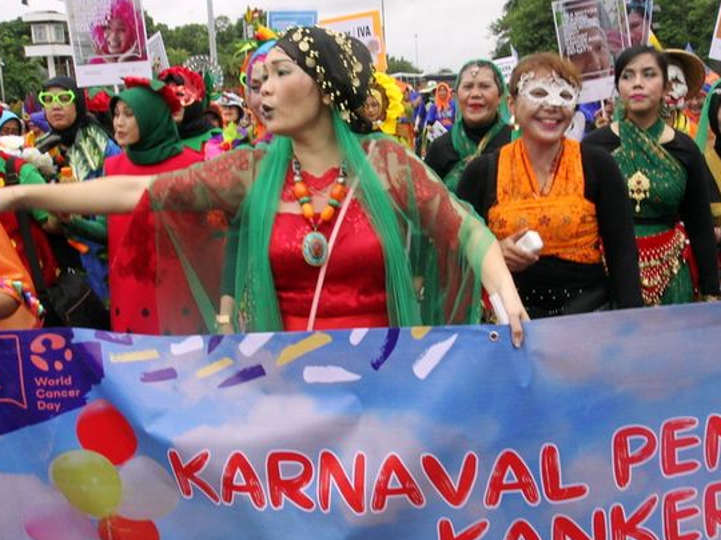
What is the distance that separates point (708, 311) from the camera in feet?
6.89

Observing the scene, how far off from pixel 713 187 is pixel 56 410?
3.12 metres

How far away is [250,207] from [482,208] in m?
1.08

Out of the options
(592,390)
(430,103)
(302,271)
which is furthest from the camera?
(430,103)

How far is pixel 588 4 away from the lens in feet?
21.5

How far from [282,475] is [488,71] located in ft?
11.7

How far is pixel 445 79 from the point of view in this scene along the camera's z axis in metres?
20.1

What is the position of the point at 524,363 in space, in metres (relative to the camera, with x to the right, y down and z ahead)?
(0.39, 0.22, 2.14)

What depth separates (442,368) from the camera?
2.18 metres

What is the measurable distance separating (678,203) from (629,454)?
1902 mm

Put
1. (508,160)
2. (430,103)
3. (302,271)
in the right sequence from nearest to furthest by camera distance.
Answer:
(302,271) < (508,160) < (430,103)

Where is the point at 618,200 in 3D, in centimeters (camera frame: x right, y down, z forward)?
(92, -25, 320)

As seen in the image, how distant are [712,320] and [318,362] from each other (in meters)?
0.96

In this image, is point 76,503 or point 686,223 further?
point 686,223

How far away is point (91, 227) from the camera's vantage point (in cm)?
424

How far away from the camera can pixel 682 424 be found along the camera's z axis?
2.12 metres

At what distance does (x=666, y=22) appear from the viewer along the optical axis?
3838 centimetres

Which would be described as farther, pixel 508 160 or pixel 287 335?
pixel 508 160

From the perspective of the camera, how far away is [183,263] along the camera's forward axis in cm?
274

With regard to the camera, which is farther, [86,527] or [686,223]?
[686,223]

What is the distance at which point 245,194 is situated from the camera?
2657 mm

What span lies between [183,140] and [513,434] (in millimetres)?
3875

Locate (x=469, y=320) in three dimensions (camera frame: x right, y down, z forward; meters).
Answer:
(0.32, 0.15, 2.66)
